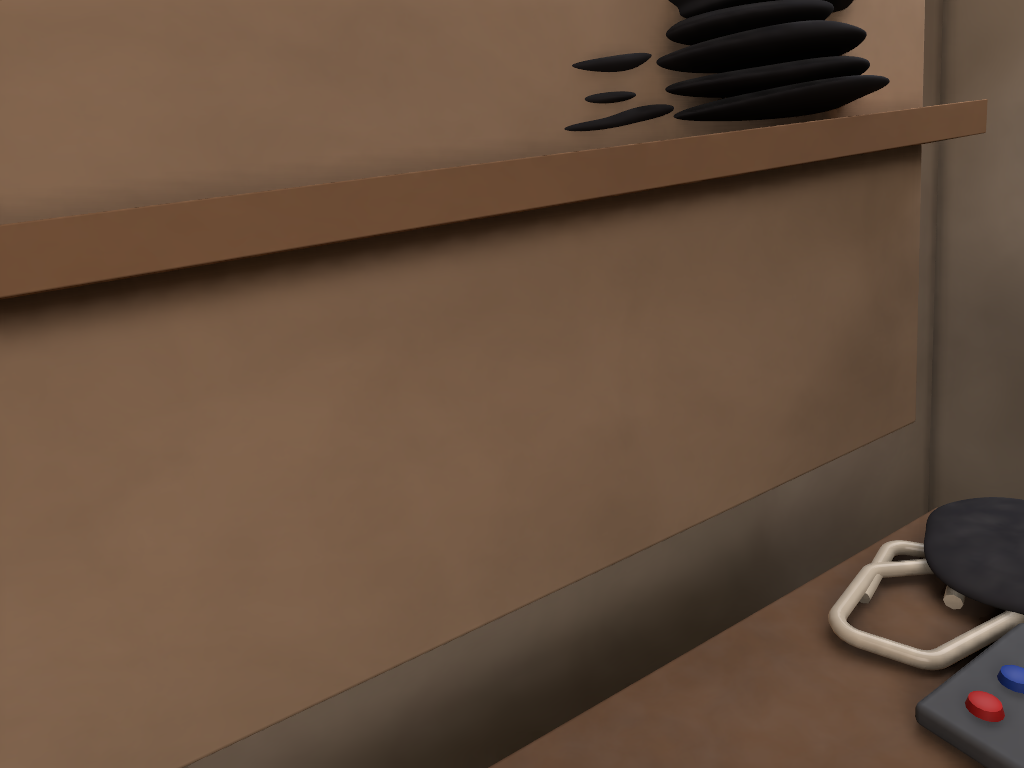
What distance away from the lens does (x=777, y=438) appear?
114.2 cm

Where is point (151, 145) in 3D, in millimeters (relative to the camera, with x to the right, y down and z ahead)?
(-383, -253, 618)

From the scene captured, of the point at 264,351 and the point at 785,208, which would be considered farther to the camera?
the point at 785,208

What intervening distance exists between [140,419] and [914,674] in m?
0.959

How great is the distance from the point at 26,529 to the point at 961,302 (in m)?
2.214

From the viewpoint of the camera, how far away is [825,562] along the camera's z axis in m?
1.791

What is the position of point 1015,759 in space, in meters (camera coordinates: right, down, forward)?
(0.485, 0.362, 0.560)

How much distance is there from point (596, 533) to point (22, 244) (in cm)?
82.9

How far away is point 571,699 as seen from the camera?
1424mm

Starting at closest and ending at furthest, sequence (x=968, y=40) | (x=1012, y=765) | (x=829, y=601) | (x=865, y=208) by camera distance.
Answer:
(x=1012, y=765) < (x=829, y=601) < (x=865, y=208) < (x=968, y=40)

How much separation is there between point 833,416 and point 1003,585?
49.3 centimetres

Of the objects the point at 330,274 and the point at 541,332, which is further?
the point at 541,332

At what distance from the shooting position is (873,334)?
1219 millimetres

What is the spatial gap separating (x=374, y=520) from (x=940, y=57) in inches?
76.72

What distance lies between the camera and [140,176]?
0.618m

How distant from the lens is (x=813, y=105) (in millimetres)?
960

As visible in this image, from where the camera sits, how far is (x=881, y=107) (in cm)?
111.0

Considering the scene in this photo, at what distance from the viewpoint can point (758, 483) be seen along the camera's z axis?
44.87 inches

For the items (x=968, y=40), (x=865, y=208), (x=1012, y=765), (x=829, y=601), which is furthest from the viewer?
(x=968, y=40)

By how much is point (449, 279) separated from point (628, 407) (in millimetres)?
375

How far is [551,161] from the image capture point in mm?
717

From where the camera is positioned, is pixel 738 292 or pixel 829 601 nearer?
pixel 829 601

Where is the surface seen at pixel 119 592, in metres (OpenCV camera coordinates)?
(-0.457, 0.243, 0.678)
